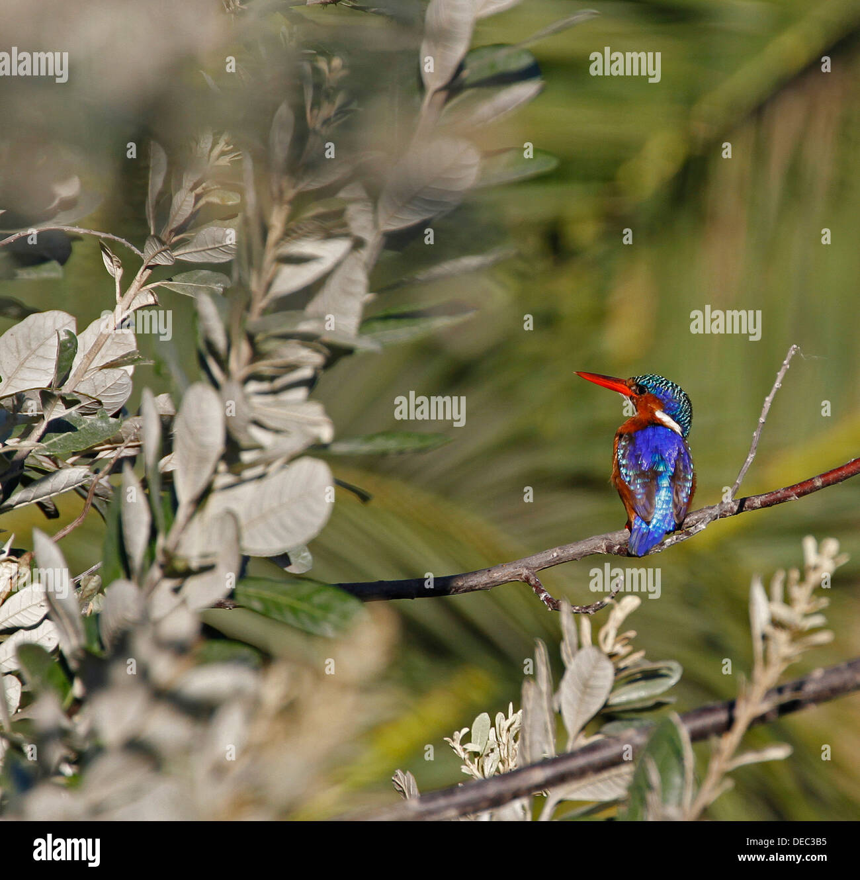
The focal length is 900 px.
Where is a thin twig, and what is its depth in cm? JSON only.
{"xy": [764, 417], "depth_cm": 50.8}
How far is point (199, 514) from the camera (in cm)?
33.5
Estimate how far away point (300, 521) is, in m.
0.330
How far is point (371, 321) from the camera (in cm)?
36.6
